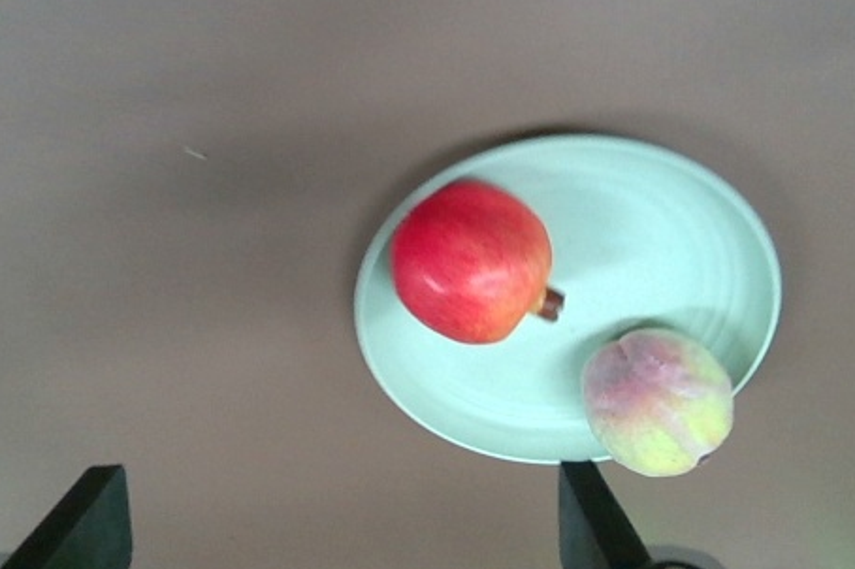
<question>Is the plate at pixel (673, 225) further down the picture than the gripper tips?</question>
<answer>No.</answer>
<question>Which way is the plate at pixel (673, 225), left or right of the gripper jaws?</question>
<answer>Right, that's it.</answer>
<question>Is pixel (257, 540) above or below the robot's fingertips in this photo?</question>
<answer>In the photo, pixel (257, 540) is below the robot's fingertips.</answer>
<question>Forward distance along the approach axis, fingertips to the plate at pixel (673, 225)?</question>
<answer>The plate at pixel (673, 225): 21.9 cm.</answer>
